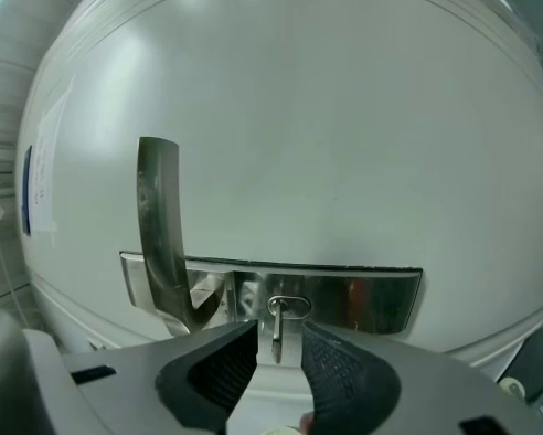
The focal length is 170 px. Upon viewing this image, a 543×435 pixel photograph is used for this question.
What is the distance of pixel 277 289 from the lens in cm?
13.0

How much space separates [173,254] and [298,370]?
0.688ft

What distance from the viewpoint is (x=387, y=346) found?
5.6 centimetres

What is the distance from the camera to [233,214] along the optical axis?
14.2 cm

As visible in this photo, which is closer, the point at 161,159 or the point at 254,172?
the point at 161,159

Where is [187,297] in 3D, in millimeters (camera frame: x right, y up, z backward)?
(-56, -51, -95)

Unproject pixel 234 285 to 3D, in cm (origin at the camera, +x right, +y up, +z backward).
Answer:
(-3.2, -5.7, -13.3)

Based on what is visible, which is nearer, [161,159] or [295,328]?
[161,159]

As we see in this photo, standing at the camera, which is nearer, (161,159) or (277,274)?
(161,159)

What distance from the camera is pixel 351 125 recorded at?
12.7 centimetres

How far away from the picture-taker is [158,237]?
8.2 cm

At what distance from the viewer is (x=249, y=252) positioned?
0.142 m

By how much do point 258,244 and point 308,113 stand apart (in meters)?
0.120

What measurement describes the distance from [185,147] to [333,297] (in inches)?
7.47

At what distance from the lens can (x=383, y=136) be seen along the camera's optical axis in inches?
4.87

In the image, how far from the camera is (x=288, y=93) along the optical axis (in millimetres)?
132

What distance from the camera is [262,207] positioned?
0.454ft

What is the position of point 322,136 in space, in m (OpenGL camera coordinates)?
(0.042, 0.068, -0.131)

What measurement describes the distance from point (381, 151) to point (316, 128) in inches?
2.33

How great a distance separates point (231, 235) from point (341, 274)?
0.100 metres

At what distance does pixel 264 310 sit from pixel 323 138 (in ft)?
0.513
